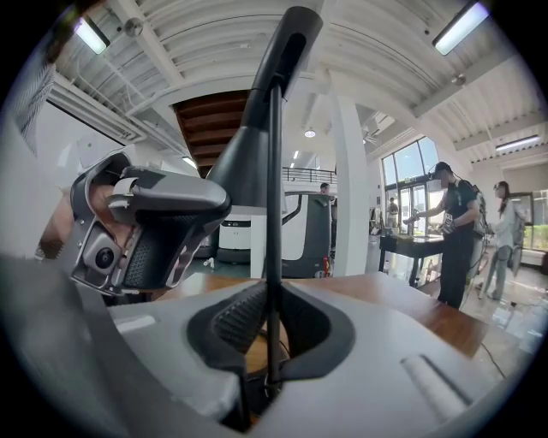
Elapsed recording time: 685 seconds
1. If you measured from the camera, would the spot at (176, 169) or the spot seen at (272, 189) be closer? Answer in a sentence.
Comparing the spot at (176, 169) and the spot seen at (272, 189), the smaller distance from the camera belongs to the spot seen at (272, 189).
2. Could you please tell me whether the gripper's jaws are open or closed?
The gripper's two dark jaws appear to be open, with a gap between them.
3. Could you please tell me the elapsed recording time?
685 seconds
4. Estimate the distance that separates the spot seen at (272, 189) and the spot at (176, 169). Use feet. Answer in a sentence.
The distance separating the spot seen at (272, 189) and the spot at (176, 169) is roughly 13.8 feet.
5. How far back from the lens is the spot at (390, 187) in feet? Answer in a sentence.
The spot at (390, 187) appears at a camera distance of 17.8 feet.
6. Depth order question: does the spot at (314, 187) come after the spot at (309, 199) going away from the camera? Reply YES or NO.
YES.
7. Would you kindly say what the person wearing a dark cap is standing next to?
The person in the dark cap is standing next to a dark table or stand.
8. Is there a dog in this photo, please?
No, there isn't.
